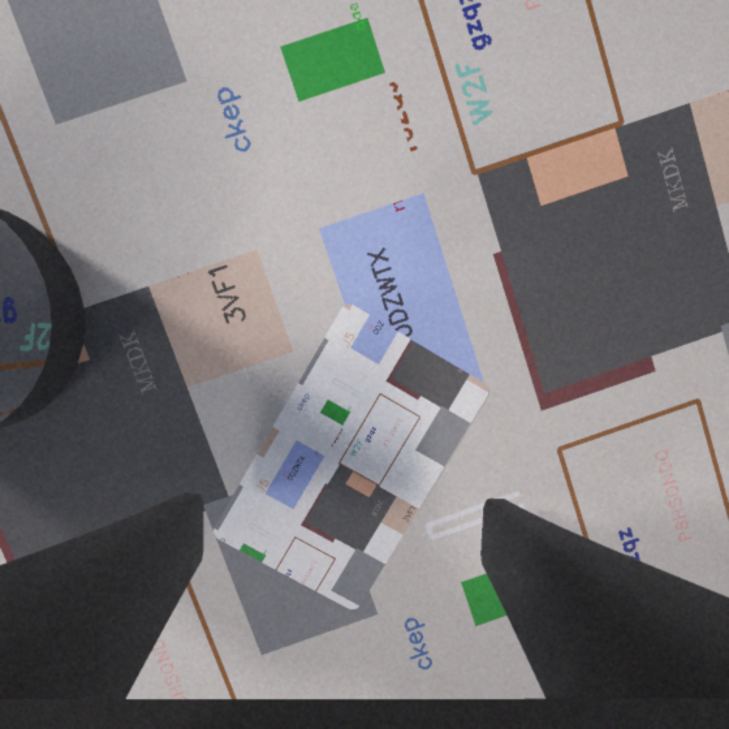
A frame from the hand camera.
In camera coordinates, pixel (x=129, y=225) has a depth of 12.8 centimetres.
The actual distance between pixel (x=141, y=203) and the card at (x=350, y=457) is close to 10.0 centimetres.
Along the camera's viewing axis, pixel (x=483, y=208) is 13.2 centimetres out.
Pixel (x=363, y=369) and pixel (x=129, y=225) are 8.3 centimetres apart.
The photo places pixel (x=141, y=203) at a depth of 12.8 centimetres.
The camera is separated from pixel (x=363, y=369) by 13.3 centimetres.
